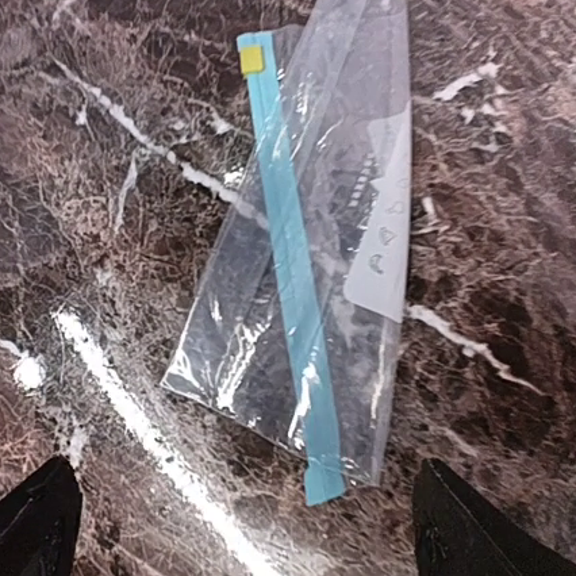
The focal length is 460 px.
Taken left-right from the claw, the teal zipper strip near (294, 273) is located 1.8 cm right.
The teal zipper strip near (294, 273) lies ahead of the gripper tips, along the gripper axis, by 9.1 cm.
